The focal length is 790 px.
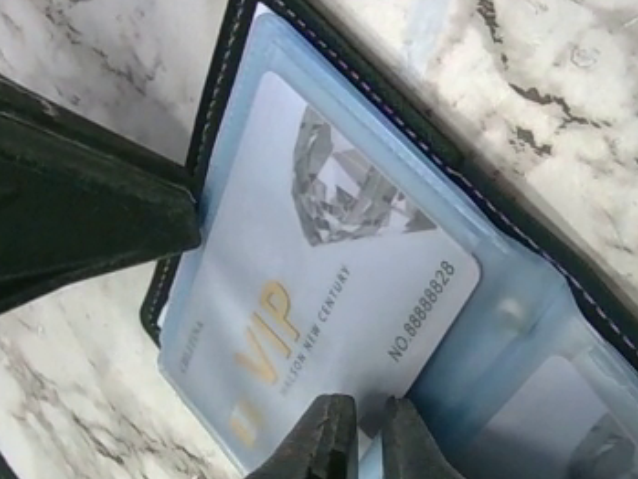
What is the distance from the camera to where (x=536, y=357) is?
0.397 ft

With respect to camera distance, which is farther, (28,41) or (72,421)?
(72,421)

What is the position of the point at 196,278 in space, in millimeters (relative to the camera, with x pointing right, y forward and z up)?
(-27, 182, -9)

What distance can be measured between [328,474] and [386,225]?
4.8 centimetres

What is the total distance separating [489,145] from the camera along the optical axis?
0.126m

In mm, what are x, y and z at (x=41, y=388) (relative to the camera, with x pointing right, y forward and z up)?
(-96, 282, -52)

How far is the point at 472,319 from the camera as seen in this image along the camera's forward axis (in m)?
0.129

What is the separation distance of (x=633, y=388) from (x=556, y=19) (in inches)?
2.14

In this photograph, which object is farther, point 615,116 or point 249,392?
point 249,392

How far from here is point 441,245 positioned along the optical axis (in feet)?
0.428

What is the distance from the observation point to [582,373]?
0.116m

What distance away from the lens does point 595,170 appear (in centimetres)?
11.3

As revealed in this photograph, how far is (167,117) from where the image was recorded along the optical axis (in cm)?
19.0

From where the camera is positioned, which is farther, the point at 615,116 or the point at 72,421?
the point at 72,421

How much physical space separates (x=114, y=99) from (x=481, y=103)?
110 millimetres

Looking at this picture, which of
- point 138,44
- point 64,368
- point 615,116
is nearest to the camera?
point 615,116

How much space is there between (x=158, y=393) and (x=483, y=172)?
0.431 feet

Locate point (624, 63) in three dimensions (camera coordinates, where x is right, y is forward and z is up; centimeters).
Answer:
(4.2, 10.7, 2.4)

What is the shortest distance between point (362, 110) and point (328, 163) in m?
0.012

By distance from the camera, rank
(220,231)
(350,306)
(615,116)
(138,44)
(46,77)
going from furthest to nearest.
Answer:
1. (46,77)
2. (138,44)
3. (220,231)
4. (350,306)
5. (615,116)

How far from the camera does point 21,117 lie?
0.155m

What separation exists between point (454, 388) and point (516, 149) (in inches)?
1.64

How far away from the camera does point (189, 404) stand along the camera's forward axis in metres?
0.200
